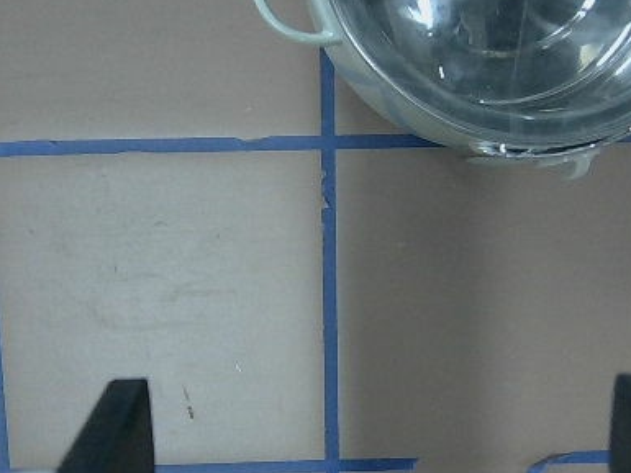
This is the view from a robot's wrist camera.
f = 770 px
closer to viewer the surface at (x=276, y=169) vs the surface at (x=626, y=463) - the surface at (x=626, y=463)
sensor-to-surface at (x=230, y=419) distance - 56.0 cm
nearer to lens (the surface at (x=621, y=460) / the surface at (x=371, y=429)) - the surface at (x=621, y=460)
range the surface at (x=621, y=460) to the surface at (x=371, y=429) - 43.4 cm
